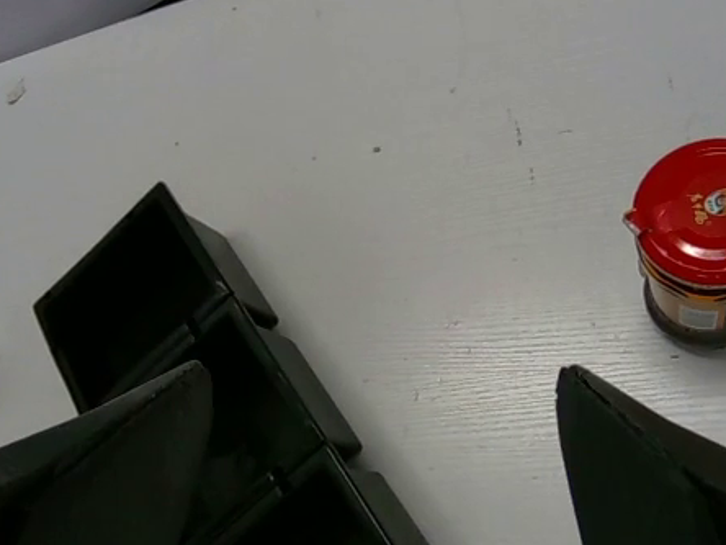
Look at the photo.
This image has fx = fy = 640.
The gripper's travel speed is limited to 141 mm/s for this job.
The jar located at (713, 239) or the point at (422, 94): which one is farther away from the camera?
The point at (422, 94).
The point at (478, 468) is how far from the camera?
39.4 cm.
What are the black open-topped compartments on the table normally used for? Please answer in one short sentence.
They are normally used for holding and sorting small items.
The point at (262, 249) closer than the point at (725, 231)? (Y/N)
N.
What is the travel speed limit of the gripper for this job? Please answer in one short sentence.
The gripper's travel speed is limited to 141 mm/s.
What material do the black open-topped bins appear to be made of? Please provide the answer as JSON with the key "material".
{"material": "plastic"}
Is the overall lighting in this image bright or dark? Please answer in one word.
Bright
Estimate depth: the point at (550, 234).
42.2 cm.
